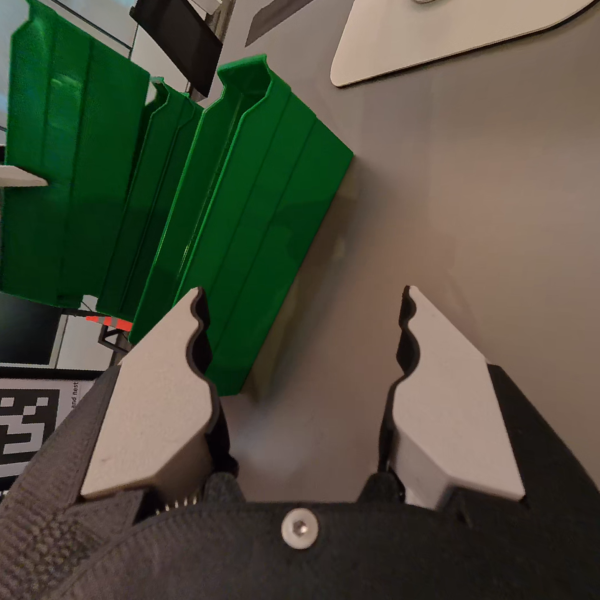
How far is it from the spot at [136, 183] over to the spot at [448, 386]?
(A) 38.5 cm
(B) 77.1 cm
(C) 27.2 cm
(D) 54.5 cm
A

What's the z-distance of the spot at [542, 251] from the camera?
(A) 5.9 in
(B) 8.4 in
A

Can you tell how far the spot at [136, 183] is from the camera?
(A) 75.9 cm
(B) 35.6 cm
B

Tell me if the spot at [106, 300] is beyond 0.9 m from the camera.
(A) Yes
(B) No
B

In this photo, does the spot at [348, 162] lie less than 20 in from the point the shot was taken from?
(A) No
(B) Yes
B

